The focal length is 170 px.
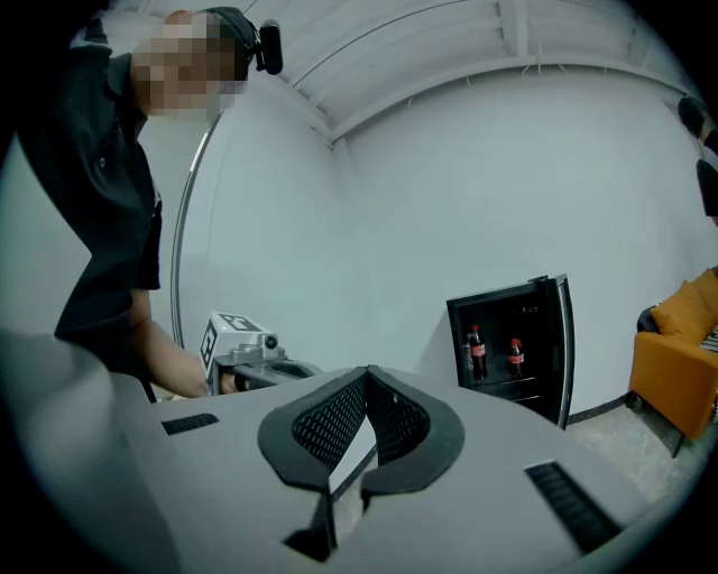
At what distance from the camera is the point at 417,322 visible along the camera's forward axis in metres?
1.024

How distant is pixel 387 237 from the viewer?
3.768ft

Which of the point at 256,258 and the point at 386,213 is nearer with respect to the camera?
the point at 256,258

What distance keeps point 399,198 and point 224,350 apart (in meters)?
1.263

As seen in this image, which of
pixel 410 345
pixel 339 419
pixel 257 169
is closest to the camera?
pixel 339 419

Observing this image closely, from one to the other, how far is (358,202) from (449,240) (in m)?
0.750

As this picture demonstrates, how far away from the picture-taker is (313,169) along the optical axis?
43.20 inches

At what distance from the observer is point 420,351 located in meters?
1.006

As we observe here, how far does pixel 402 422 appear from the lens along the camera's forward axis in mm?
68

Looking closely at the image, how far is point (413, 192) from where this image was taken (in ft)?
3.531

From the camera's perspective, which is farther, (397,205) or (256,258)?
(397,205)

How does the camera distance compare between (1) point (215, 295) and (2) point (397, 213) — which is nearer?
(1) point (215, 295)

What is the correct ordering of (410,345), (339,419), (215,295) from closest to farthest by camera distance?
(339,419) < (215,295) < (410,345)

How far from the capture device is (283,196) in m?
0.847

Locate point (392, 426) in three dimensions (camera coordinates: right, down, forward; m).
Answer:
(0.016, 0.075, 0.073)

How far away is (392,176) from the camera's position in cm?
115.8

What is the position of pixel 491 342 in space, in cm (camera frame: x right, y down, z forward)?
(63.3, 27.9, 67.7)

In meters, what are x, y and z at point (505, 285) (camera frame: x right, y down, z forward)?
(0.820, 0.003, 0.793)

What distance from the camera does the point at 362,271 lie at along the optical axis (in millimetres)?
1209

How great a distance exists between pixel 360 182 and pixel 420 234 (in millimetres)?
697

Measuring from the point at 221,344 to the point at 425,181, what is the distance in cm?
133.5

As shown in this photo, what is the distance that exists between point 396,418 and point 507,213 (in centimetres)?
122.2

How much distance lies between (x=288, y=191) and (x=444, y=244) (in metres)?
0.996
